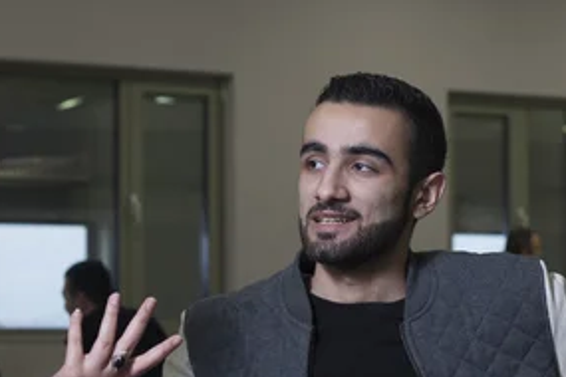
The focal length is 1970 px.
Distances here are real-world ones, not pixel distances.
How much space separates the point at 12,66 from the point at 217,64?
104 centimetres

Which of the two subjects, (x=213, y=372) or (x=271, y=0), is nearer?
(x=213, y=372)

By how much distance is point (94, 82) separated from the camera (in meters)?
9.62

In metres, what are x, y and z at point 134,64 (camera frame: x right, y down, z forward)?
(-0.72, -0.60, 9.54)

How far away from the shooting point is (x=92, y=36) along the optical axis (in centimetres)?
944

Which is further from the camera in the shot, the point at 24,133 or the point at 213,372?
the point at 24,133

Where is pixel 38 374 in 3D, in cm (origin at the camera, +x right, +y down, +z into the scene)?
(-115, 87, 933)

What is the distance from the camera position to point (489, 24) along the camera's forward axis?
1052cm

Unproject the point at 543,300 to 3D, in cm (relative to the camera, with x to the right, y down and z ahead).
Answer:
(41, 18, 306)

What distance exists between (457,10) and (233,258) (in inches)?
73.9

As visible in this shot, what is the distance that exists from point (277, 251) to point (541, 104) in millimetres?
1856

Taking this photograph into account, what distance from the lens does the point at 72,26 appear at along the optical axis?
939 centimetres

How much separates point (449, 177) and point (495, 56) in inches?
28.3

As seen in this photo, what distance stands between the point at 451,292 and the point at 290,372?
30 cm

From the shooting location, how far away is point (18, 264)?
9.39m

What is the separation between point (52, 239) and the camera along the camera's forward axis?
9510 millimetres

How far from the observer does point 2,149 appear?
935cm

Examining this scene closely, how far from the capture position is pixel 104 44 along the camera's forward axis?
947cm

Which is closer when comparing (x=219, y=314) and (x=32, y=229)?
(x=219, y=314)

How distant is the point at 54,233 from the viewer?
9.52 meters

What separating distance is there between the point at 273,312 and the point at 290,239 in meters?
6.83
